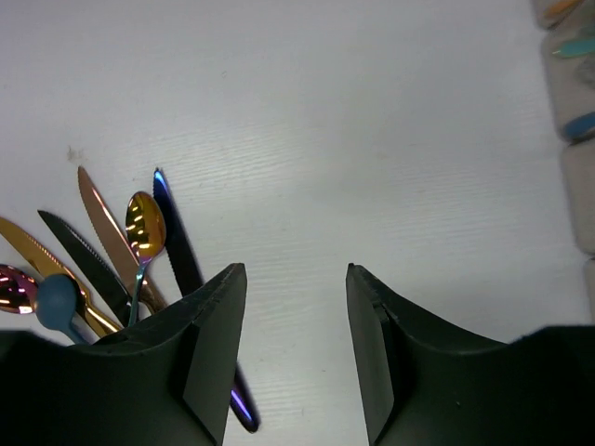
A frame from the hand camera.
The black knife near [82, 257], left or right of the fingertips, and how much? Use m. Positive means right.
-0.169
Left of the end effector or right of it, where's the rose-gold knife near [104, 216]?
left
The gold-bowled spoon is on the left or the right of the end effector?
left
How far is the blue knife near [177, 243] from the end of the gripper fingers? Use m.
0.157
